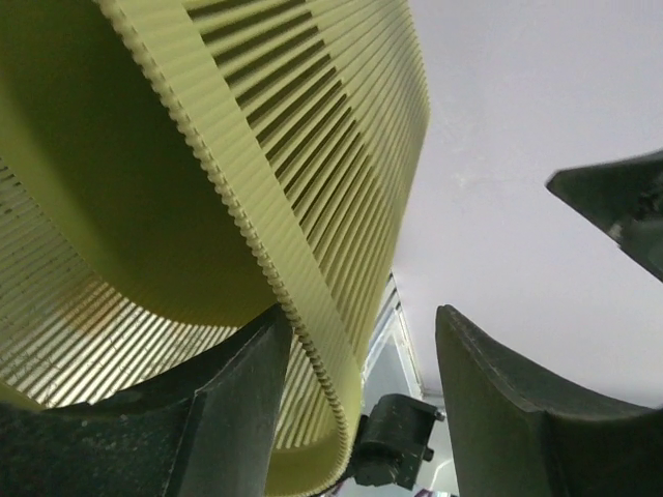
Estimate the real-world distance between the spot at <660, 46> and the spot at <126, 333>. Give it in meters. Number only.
0.598

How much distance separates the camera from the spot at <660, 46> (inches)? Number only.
18.4

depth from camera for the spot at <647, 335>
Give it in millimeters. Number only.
636

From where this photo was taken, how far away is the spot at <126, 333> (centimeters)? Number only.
28.4

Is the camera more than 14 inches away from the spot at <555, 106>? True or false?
True.

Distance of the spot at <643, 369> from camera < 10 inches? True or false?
False.

